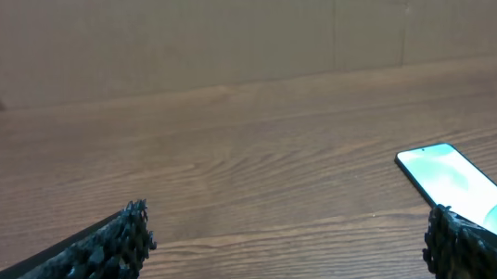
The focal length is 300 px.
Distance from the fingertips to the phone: 285 millimeters.
